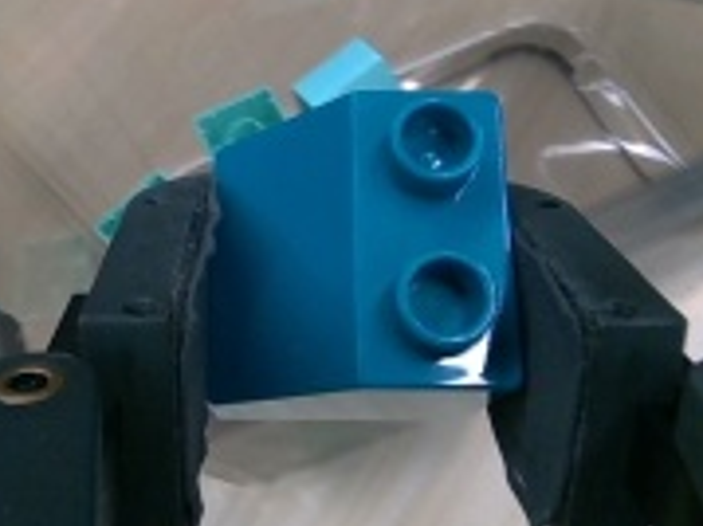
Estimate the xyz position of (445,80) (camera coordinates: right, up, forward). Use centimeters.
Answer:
(3.6, 7.1, 33.4)

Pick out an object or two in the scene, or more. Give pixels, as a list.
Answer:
- dark teal block [359, 253]

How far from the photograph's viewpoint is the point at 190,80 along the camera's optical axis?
32.1cm

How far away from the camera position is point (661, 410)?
78 millimetres

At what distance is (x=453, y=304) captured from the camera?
0.289ft

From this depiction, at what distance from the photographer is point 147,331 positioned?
7.4cm

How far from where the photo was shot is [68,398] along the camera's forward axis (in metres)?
0.07

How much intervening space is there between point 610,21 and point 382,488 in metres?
0.20

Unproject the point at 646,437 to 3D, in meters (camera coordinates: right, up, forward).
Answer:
(0.026, -0.015, 0.078)

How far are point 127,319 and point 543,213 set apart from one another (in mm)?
48

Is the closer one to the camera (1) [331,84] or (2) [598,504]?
(2) [598,504]

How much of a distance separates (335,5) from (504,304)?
26.1 centimetres

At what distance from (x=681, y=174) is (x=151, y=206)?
0.11m

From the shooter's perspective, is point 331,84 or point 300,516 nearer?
point 300,516

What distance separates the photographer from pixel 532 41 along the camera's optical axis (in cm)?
33.8

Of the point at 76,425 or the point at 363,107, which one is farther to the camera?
the point at 363,107

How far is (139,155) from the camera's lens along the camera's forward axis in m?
0.33

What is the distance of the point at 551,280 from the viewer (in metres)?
0.08
